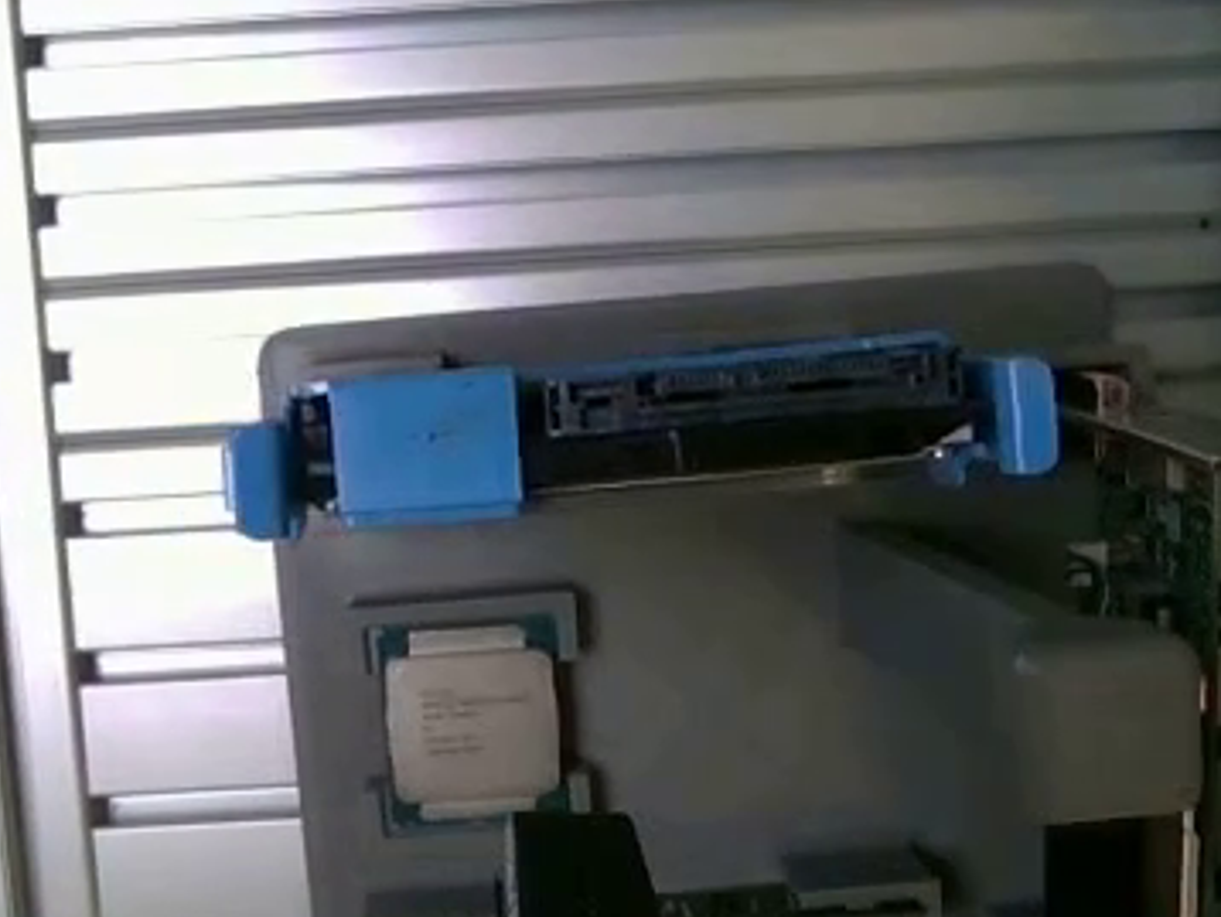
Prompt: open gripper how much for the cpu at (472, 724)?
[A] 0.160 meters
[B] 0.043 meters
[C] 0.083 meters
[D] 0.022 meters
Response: B

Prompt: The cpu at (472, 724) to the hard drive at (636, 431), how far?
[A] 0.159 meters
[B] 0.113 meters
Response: A

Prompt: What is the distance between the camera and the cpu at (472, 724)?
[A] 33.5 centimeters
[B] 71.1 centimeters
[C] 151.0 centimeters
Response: A

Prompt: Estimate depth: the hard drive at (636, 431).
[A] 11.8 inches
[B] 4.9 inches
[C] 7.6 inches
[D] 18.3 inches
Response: C

